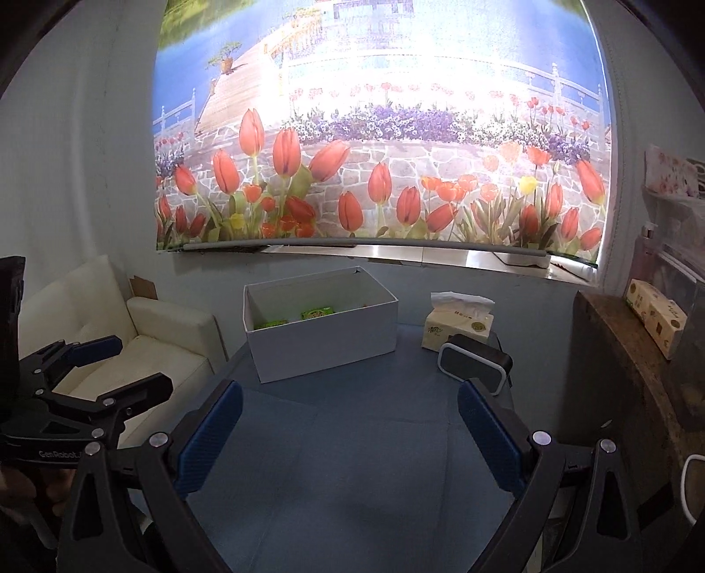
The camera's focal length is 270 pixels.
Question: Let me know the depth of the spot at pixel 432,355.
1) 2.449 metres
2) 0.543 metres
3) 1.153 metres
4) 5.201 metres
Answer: 2) 0.543 metres

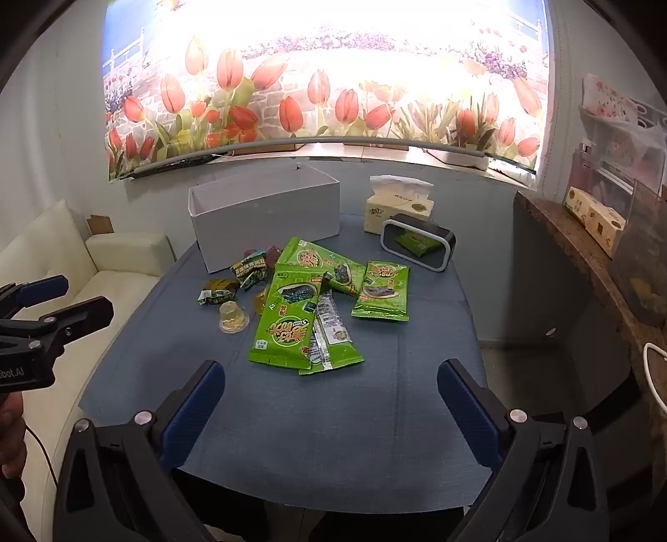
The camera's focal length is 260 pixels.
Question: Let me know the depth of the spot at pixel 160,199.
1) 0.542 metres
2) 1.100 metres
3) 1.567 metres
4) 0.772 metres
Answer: 4) 0.772 metres

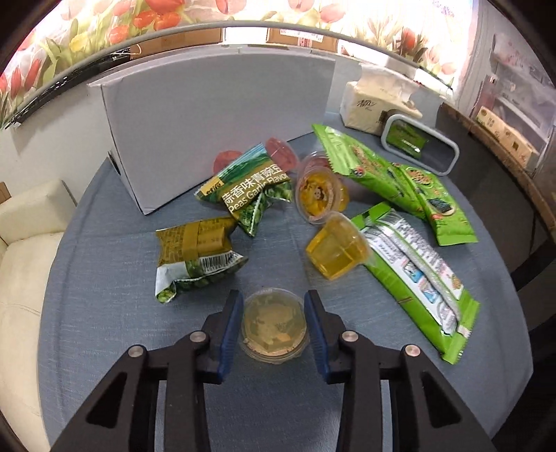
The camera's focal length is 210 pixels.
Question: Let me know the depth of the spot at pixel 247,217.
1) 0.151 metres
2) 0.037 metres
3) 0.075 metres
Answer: 1) 0.151 metres

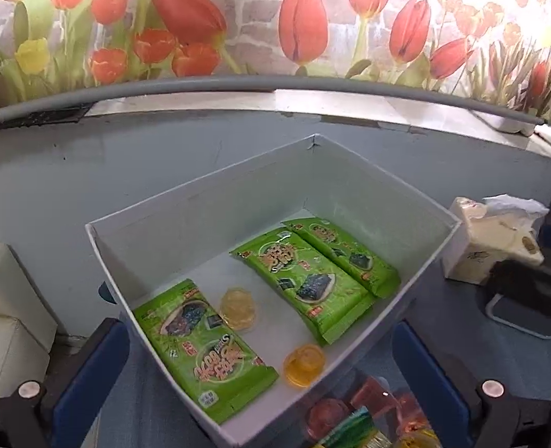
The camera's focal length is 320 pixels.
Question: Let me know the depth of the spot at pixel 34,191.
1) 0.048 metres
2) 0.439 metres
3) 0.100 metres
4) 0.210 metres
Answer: 2) 0.439 metres

